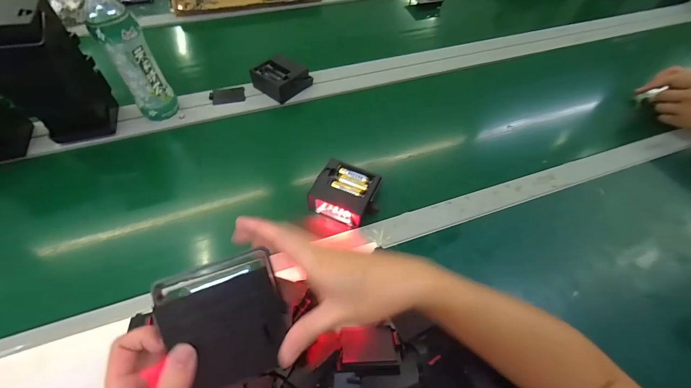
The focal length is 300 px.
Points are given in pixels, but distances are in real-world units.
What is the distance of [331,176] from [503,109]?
144.9 centimetres

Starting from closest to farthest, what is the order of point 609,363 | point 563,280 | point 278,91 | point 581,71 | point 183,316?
point 183,316, point 609,363, point 563,280, point 278,91, point 581,71

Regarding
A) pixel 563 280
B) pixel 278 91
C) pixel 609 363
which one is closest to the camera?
pixel 609 363

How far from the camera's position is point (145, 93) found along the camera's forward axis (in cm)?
50.6

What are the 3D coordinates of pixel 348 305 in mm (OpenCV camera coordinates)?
(2, 89, 242)

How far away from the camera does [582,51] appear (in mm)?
1134

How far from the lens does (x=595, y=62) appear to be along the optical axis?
3.618 feet

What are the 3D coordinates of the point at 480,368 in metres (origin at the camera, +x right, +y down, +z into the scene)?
(0.147, 0.190, 0.331)

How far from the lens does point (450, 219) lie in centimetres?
47.2

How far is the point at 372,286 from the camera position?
0.809ft

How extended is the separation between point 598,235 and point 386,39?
84.0 cm

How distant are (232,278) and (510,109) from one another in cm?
168.4

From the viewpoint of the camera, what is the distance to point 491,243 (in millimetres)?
442

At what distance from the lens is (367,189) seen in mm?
454

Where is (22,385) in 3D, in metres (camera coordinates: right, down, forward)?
(-0.349, 0.208, 0.329)

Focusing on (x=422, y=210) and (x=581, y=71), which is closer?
(x=422, y=210)

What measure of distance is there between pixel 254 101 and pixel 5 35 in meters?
0.329

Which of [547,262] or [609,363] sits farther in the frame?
[547,262]

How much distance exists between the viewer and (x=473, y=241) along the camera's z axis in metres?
0.446

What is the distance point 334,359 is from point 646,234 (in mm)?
519

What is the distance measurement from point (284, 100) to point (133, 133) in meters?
0.276

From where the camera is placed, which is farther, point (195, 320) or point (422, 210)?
point (422, 210)

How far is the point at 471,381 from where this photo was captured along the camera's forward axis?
0.329 m
